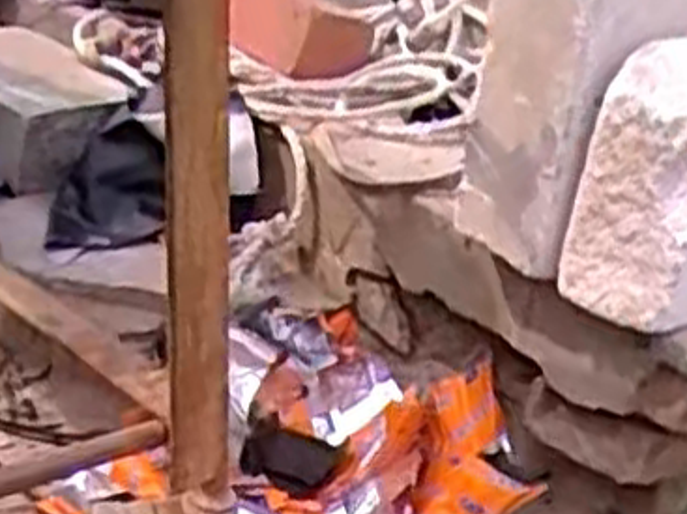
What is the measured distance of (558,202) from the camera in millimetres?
972

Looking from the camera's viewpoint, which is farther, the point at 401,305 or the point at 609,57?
the point at 401,305

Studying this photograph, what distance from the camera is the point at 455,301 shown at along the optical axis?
111.5cm

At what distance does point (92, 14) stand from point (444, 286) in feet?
1.942

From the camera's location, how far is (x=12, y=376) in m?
1.169

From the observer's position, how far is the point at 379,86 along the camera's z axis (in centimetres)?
136.0

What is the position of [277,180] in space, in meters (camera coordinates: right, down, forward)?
(-0.070, -0.082, 1.364)

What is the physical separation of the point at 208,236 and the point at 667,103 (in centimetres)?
33.8

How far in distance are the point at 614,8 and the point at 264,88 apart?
18.67 inches

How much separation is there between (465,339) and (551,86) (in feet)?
0.849

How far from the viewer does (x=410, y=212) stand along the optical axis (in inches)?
44.23

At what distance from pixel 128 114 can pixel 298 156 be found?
0.191 meters

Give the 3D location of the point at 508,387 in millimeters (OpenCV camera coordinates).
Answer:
(140, 112, 1101)

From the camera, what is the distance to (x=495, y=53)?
98.0 cm

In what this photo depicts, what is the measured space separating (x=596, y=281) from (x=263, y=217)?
0.371 metres

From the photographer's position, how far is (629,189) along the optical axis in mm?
924

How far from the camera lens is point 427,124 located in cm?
133.5

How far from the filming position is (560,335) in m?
1.019

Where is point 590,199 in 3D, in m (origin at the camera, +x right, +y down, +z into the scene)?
(0.180, -0.042, 0.948)

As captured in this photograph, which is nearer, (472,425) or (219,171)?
(219,171)

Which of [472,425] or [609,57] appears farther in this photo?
[472,425]

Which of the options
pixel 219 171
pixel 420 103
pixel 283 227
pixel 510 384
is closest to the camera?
pixel 219 171

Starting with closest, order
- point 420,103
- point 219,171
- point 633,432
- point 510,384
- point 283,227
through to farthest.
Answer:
point 219,171
point 633,432
point 510,384
point 283,227
point 420,103
